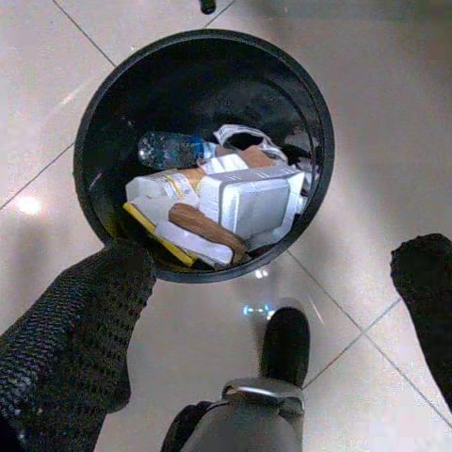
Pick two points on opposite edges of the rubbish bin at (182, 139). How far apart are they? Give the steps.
Real size ≈ 27.0 cm
Edges: (100, 87), (311, 221)
Size in pixels = √((311 - 100)² + (221 - 87)²) = 250 px
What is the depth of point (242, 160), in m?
0.491
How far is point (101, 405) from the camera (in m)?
0.075
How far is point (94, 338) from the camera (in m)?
0.071
